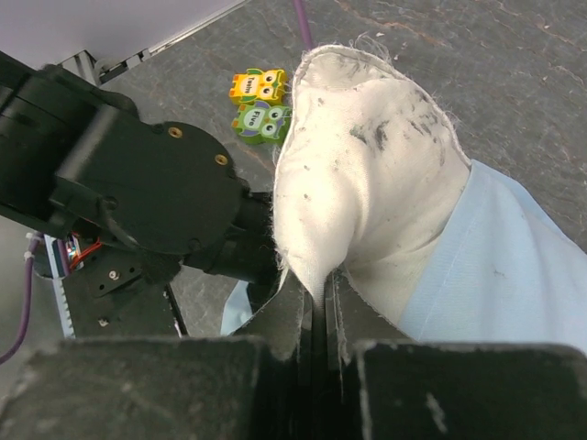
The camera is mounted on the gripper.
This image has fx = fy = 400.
Estimate the distance from the camera to the spot at pixel x=581, y=76. Use metres.
Answer:
It's about 0.428 meters away.
Along the viewing direction, how far away is the spot at pixel x=585, y=31? Use metres.
Answer:
Approximately 0.447 meters.
The spot at pixel x=117, y=256 closer than the spot at pixel x=220, y=265?
Answer:
no
Now find how far the spot at pixel x=143, y=35 is from the spot at pixel x=585, y=31. Use metres.
Answer:
I'd say 0.647 meters.
Who's closer to the camera, the spot at pixel x=531, y=154 or the spot at pixel x=384, y=175?
Answer:
The spot at pixel x=384, y=175, it seems.
distance camera the spot at pixel x=143, y=35
Use metres.
Answer:
Maybe 0.677 meters.
If you stretched a string from the spot at pixel x=117, y=256 straight to the spot at pixel x=531, y=154, how long would it be? Use metres.
Answer:
Around 0.484 meters, point to point.
Straight-line distance, the spot at pixel x=220, y=265 to the spot at pixel x=384, y=175? Use metres.
Answer:
About 0.141 meters apart.
